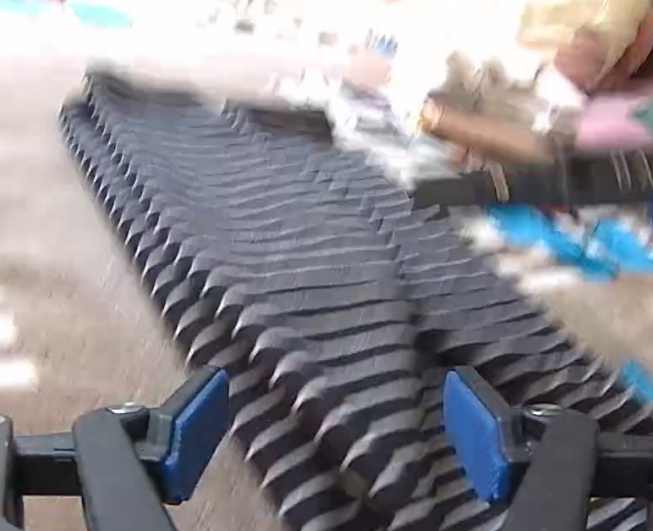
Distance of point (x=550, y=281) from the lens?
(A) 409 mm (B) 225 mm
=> A
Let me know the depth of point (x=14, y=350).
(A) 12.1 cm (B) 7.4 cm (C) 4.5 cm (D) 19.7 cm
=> D
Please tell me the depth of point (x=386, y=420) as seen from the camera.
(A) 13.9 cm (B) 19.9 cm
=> B
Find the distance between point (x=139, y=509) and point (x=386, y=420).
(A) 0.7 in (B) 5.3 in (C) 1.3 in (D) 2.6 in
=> B
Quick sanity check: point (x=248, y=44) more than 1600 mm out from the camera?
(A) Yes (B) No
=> B
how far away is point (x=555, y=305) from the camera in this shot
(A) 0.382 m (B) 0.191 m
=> A
